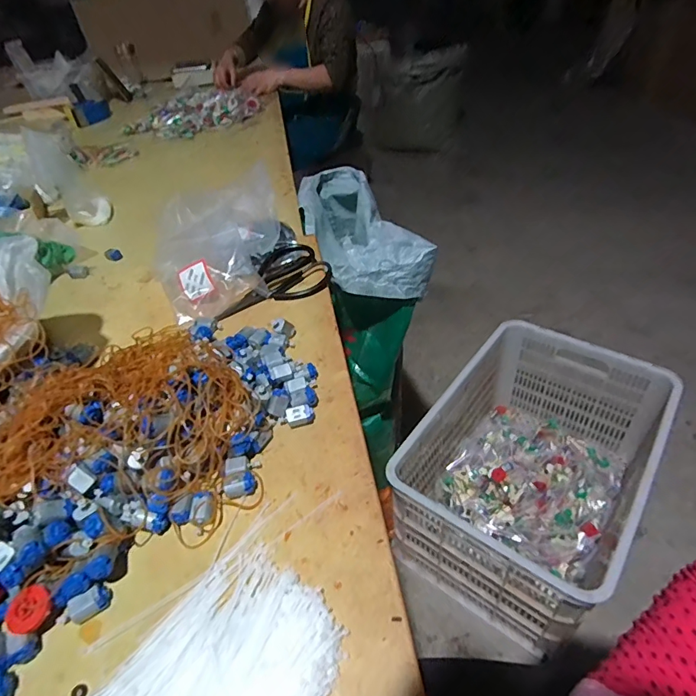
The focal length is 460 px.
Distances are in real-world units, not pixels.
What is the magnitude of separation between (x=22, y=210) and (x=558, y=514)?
3.995 feet

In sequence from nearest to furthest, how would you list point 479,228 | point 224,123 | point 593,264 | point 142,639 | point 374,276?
point 142,639
point 374,276
point 224,123
point 593,264
point 479,228

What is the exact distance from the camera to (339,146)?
1841 millimetres

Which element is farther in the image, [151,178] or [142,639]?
[151,178]

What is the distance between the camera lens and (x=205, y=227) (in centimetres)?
66.2

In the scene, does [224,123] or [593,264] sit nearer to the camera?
[224,123]

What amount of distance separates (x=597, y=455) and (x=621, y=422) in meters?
0.11

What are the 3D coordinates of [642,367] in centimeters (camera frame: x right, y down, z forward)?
(66.9, 4.4, 104.2)

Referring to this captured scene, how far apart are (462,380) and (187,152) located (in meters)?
0.95

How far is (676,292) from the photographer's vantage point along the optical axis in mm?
1825

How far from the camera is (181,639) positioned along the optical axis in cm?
33.3

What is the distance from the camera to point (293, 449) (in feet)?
1.50

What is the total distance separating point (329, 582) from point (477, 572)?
0.63 m

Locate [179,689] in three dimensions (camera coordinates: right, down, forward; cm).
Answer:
(-11.3, 22.9, 30.6)

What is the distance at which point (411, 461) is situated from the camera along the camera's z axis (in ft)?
3.54

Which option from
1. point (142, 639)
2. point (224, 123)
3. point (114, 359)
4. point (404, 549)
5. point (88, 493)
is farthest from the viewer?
point (224, 123)

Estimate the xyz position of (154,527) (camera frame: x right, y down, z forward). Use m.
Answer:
(-0.167, 0.155, 0.394)

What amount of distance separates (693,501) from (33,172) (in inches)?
61.78

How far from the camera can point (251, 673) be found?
0.30m

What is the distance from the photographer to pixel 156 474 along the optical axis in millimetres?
408

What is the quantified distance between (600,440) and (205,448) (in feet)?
3.72

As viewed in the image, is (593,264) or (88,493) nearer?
(88,493)

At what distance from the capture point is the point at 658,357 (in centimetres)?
137.7
